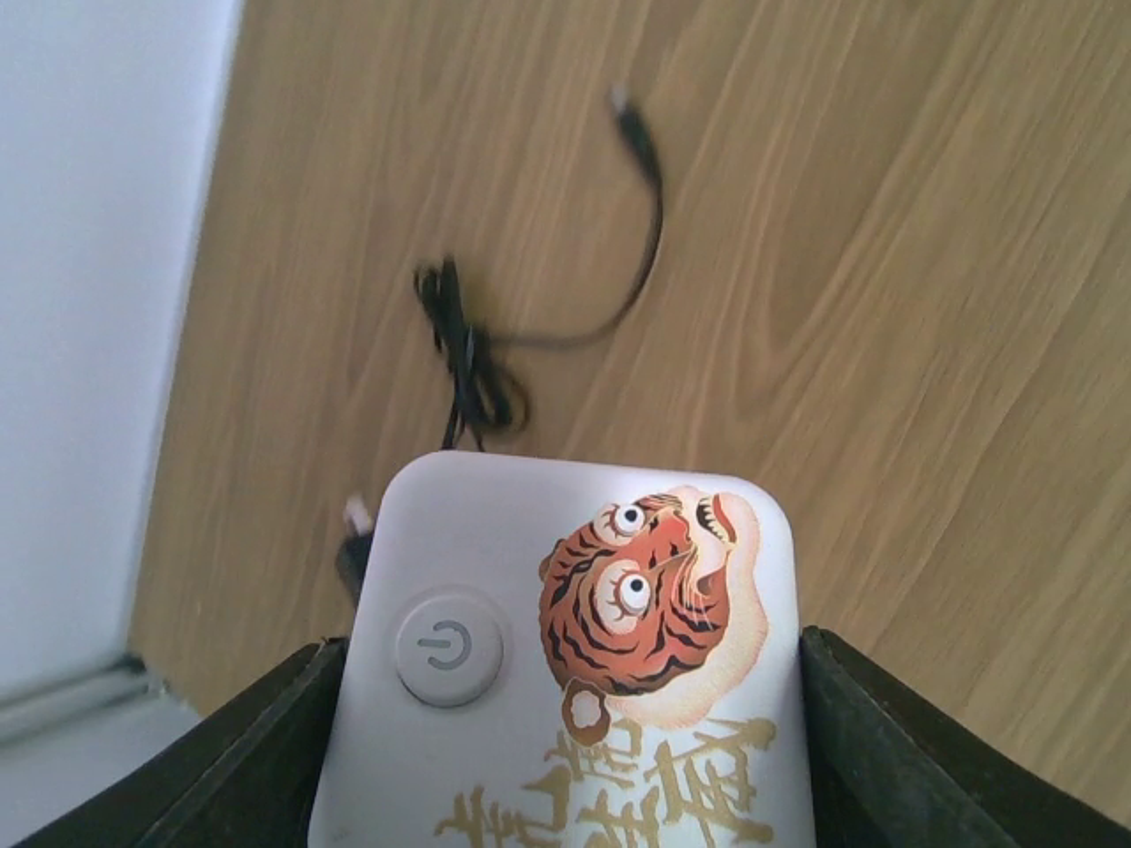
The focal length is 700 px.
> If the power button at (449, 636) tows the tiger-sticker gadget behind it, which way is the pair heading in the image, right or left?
Left.
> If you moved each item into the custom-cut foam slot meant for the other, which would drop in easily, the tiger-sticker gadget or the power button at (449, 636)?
The power button.
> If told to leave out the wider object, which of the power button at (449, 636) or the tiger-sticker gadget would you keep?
The power button.
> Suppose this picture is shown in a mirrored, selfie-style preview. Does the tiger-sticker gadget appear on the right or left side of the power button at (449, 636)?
Left.
